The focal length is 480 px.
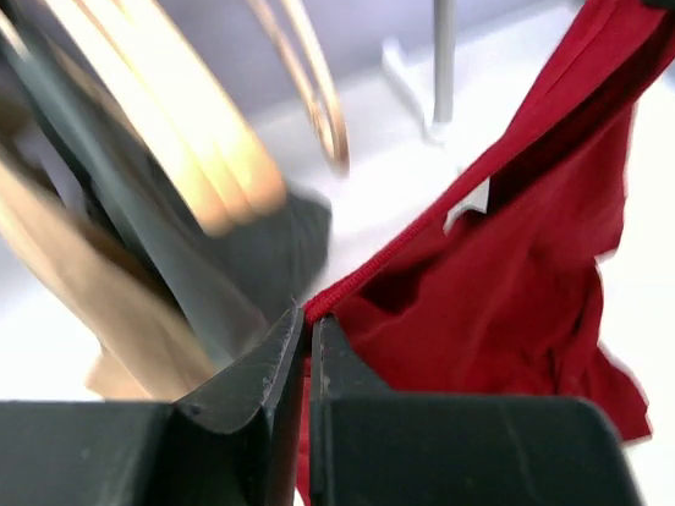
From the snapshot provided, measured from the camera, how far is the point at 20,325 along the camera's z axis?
63.6 cm

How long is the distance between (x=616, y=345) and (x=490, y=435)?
23.47 inches

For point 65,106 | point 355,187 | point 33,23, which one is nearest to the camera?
point 65,106

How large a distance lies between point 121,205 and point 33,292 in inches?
19.18

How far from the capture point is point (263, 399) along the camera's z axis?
7.9 cm

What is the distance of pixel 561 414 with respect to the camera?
3.4 cm

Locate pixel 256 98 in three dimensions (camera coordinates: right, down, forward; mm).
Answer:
(-129, -246, 762)

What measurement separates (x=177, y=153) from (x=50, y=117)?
84mm

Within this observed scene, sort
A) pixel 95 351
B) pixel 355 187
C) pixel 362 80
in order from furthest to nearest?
pixel 362 80 → pixel 355 187 → pixel 95 351

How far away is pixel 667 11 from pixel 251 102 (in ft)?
2.13

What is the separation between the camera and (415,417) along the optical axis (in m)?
0.03

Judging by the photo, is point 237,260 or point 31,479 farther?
point 237,260

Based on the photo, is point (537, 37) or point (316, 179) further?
point (537, 37)

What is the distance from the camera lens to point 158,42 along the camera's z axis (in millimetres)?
294

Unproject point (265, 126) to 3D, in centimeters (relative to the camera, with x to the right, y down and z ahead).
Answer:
(-11.6, -20.5, 77.7)

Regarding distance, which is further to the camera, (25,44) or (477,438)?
(25,44)

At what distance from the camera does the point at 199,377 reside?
14.85 inches

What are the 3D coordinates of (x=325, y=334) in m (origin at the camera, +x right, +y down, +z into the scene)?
(-0.003, 0.020, 0.116)

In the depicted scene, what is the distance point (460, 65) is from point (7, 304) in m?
0.78

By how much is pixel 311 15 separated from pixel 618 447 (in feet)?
2.45

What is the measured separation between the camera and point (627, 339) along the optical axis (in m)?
0.54

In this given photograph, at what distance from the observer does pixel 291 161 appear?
73.1 cm

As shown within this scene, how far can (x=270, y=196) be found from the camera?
315 mm
